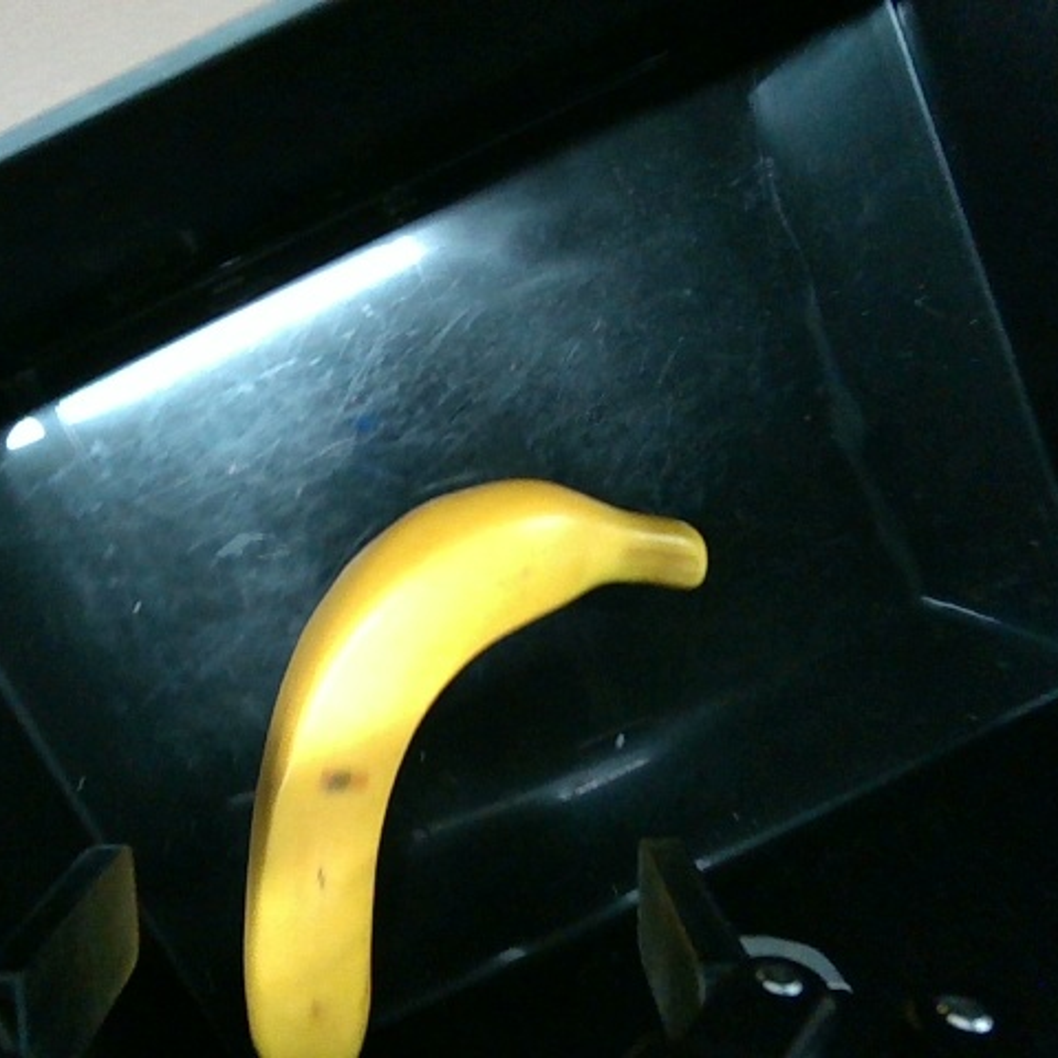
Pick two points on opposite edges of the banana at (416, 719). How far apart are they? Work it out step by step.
Actual span ≈ 14.7 cm
Edge pixels: (245, 956), (581, 494)
Apparent span = √((581 - 245)² + (956 - 494)²) = 571 px
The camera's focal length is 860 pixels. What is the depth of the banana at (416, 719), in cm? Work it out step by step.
Depth = focal length · actual span / apparent span = 860 · 14.7 / 571 = 22.1 cm
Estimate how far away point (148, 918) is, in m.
0.253
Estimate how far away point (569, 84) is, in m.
0.216
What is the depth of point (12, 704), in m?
0.238
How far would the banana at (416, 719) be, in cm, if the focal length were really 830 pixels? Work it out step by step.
Depth = focal length · actual span / apparent span = 830 · 14.7 / 571 = 21.4 cm
